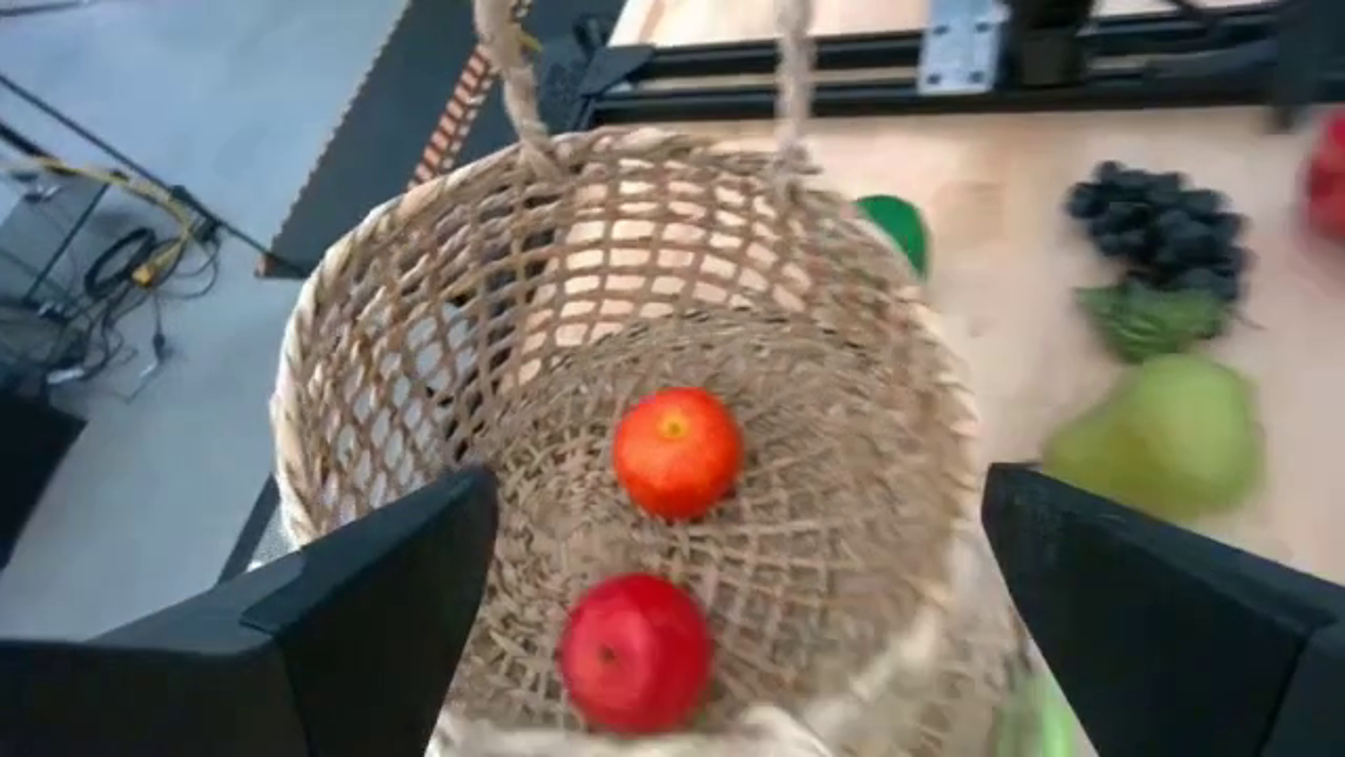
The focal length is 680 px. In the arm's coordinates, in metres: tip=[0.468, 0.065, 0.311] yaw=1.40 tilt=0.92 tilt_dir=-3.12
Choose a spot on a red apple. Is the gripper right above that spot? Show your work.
Red apple: pixel (637, 646)
Spot straight below the gripper: (844, 706)
Gap right in the picture ≈ -0.092 m
Gap up in the picture ≈ 0.023 m
Picture right, in the arm's axes = (cos(yaw), sin(yaw)) = (cos(1.40), sin(1.40)) = (0.170, 0.985)
Picture up, in the arm's axes = (-sin(yaw), cos(yaw)) = (-0.985, 0.170)
Move = gap right × picture right + gap up × picture up = -0.092 × (0.170, 0.985) + 0.023 × (-0.985, 0.170) = (-0.038, -0.087) m
Goal = tip + move = (0.468, 0.065) + (-0.038, -0.087) = (0.430, -0.022) m
Distance to move = √((-0.038)² + (-0.087)²) = 0.095 m
Lined up (within 0.02 m)? 0.095 ≥ 0.02, so no
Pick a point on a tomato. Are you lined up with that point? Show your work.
Tomato: pixel (677, 446)
Spot straight below the gripper: (844, 706)
Gap right in the picture ≈ -0.070 m
Gap up in the picture ≈ 0.126 m
Picture right, in the arm's axes = (cos(yaw), sin(yaw)) = (cos(1.40), sin(1.40)) = (0.170, 0.985)
Picture up, in the arm's axes = (-sin(yaw), cos(yaw)) = (-0.985, 0.170)
Move = gap right × picture right + gap up × picture up = -0.070 × (0.170, 0.985) + 0.126 × (-0.985, 0.170) = (-0.136, -0.048) m
Goal = tip + move = (0.468, 0.065) + (-0.136, -0.048) = (0.332, 0.017) m
Distance to move = √((-0.136)² + (-0.048)²) = 0.144 m
Lined up (within 0.02 m)? 0.144 ≥ 0.02, so no
